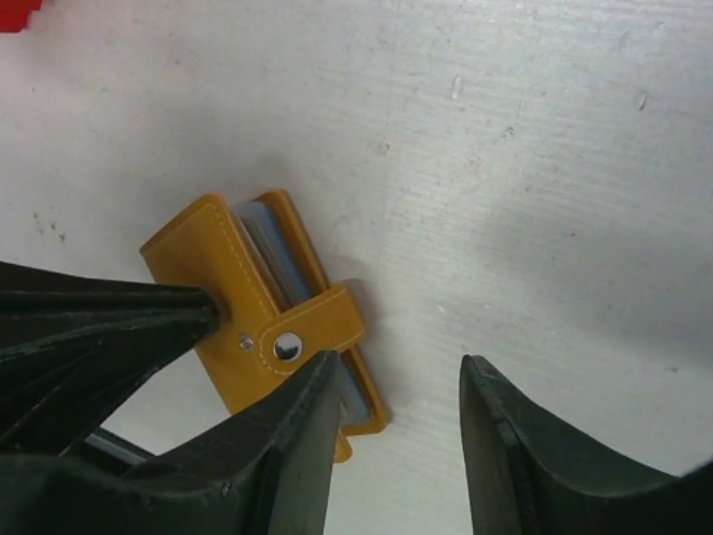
Prompt: Is the card holder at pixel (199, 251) sitting left or right of the fingertips?
(1) right
(2) left
Response: 2

